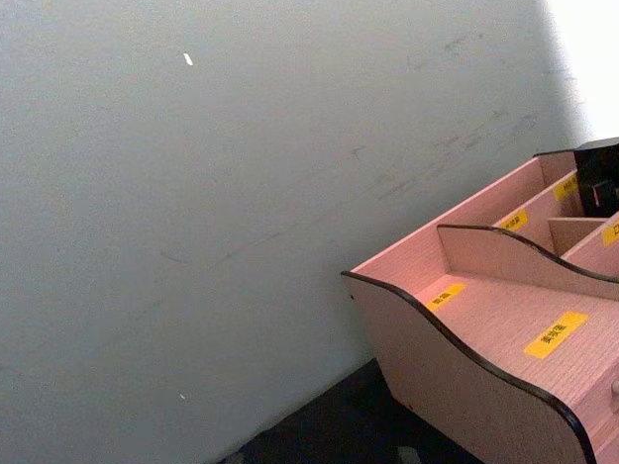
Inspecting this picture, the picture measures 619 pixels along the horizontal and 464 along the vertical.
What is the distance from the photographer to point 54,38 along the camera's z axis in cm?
34.0

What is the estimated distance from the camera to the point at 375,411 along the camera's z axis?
43.7 cm

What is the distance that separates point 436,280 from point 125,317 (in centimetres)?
33.2

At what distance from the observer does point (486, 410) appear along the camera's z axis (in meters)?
0.283

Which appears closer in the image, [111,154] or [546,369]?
[546,369]

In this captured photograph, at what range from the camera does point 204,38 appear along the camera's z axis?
0.381 meters

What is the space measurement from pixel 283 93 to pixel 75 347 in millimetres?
333

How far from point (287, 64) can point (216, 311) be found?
0.277m

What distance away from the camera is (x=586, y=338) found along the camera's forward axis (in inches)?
11.59

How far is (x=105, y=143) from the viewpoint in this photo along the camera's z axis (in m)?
0.366

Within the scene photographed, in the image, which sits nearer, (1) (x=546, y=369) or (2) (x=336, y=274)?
(1) (x=546, y=369)

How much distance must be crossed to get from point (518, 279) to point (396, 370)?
14.7cm

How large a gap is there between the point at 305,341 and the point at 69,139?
32.7 cm

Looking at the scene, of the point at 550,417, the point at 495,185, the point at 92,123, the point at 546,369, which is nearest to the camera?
the point at 550,417

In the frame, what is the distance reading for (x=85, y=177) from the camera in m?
0.365

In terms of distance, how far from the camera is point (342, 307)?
1.581 feet

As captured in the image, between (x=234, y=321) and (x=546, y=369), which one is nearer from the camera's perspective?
(x=546, y=369)

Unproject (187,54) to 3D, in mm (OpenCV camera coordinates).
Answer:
(-119, -174, 378)

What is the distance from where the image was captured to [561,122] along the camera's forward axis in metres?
0.563

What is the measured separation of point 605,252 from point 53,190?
20.15 inches

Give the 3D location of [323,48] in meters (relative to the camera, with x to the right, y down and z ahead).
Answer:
(0.015, -0.201, 0.422)

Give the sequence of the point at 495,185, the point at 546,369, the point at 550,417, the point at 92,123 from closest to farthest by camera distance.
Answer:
1. the point at 550,417
2. the point at 546,369
3. the point at 92,123
4. the point at 495,185

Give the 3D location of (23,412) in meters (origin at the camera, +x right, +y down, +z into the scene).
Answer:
(-0.277, 0.174, 0.379)
